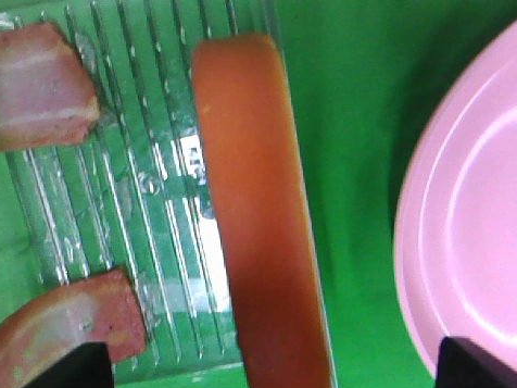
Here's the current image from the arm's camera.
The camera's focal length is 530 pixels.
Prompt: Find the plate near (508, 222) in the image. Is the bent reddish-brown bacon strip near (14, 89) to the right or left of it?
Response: left

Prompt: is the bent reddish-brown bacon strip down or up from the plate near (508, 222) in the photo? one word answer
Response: up

